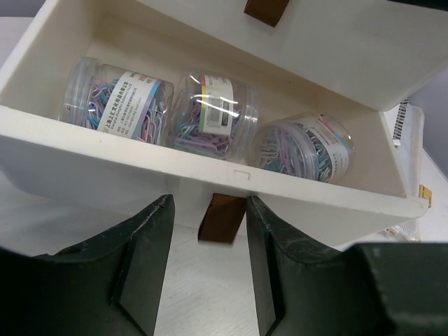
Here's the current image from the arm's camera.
The forward distance from the fingertips along the tool axis to the brown handle at (267, 10) is 8.2 centimeters.
Seen from the wrist camera, the brown handle at (267, 10) is offset from the fingertips by 3.1 centimeters right.
Measured left/right from the fingertips, the drawer at (53, 159) sits 7.0 centimeters left.
